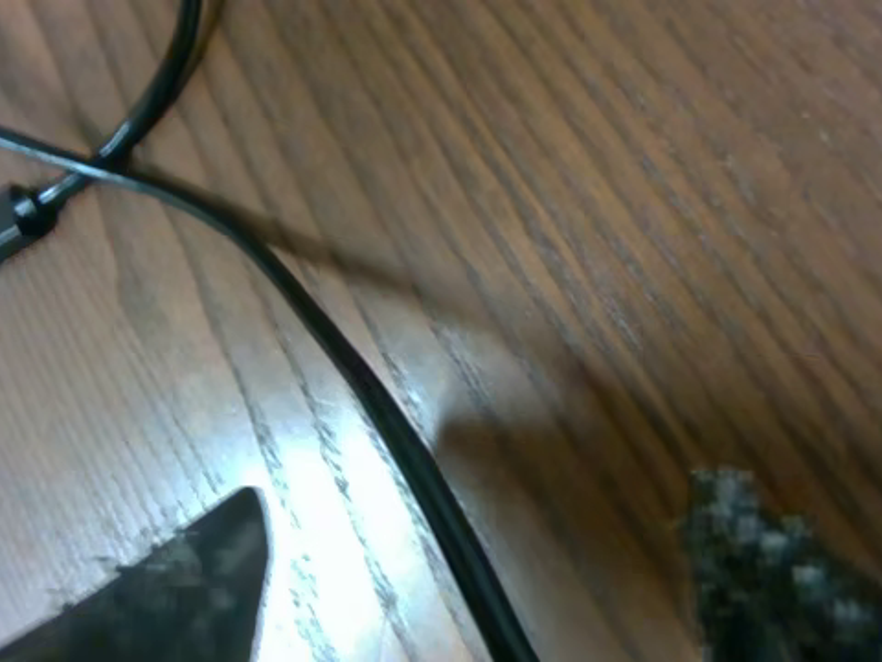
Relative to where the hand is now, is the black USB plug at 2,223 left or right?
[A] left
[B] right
[A]
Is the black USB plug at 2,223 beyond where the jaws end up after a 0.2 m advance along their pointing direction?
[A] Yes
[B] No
[B]
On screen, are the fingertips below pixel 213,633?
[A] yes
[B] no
[B]
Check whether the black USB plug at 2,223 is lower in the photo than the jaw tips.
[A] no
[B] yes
[A]
